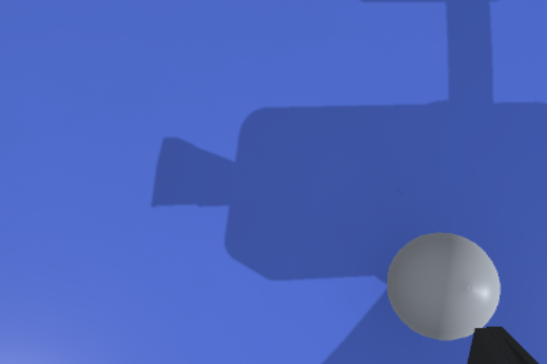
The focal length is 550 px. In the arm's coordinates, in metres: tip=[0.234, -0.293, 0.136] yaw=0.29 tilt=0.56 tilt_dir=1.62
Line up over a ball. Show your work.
Ball: pixel (444, 287)
Going straight down, the gripper lands at: (180, 299)
Error right in the image ≈ 0.095 m
Error up in the image ≈ 0.007 m
Image right, in the arm's axes = (cos(yaw), sin(yaw)) = (cos(0.29), sin(0.29)) = (0.958, 0.286)
Image up, in the arm's axes = (-sin(yaw), cos(yaw)) = (-0.286, 0.958)
Move = error right × image right + error up × image up = 0.095 × (0.958, 0.286) + 0.007 × (-0.286, 0.958) = (0.089, 0.034) m
Goal = tip + move = (0.234, -0.293) + (0.089, 0.034) = (0.323, -0.259) m
Length of the move = √(0.089² + 0.034²) = 0.095 m
Lined up before the move (within 0.02 m)? 0.095 ≥ 0.02, so no
